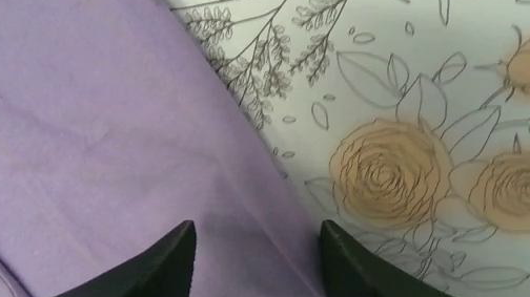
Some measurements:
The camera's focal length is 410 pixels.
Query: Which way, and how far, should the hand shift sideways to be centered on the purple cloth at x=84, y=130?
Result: Estimate: 7.2 centimeters left.
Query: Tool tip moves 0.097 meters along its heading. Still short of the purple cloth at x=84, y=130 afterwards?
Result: no
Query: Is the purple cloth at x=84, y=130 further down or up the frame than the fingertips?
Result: The purple cloth at x=84, y=130 is further up in the frame.
